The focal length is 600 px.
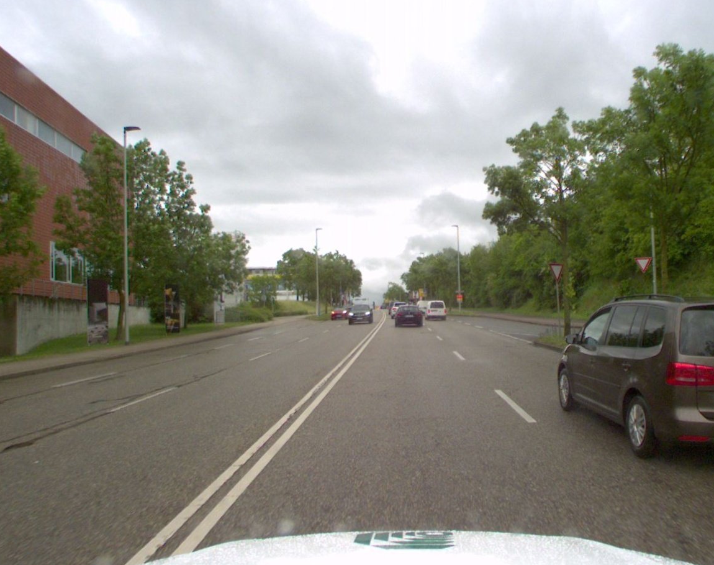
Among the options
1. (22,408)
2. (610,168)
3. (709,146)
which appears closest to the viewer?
(22,408)

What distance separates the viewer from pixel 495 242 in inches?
2857

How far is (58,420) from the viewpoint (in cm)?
963

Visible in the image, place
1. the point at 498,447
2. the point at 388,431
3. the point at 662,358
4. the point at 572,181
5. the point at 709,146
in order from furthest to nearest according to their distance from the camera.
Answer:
the point at 572,181 → the point at 709,146 → the point at 388,431 → the point at 498,447 → the point at 662,358

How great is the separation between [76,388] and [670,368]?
499 inches

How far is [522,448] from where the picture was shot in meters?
6.19

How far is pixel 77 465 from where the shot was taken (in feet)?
21.2

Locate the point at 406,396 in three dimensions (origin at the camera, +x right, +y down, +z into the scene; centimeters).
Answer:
(86, 192, 1008)

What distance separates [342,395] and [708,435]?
21.9 feet

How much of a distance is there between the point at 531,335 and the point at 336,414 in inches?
791

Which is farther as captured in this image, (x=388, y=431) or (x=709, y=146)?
(x=709, y=146)

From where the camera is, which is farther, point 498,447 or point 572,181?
point 572,181

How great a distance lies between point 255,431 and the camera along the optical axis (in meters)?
7.69

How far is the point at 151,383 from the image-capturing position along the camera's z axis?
13.7m

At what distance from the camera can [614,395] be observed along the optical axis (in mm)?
6329

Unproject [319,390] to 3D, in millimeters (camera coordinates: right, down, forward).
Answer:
(-659, 1951, 11015)

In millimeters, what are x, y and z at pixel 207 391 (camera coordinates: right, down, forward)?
(-2938, 2151, 12102)

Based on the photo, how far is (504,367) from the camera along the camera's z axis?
47.2 feet

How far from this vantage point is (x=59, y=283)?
41729mm

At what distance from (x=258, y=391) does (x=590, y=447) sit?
6.84 m

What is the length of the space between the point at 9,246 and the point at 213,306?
26.4 metres

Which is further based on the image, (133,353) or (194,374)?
(133,353)

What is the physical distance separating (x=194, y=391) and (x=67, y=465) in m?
5.74
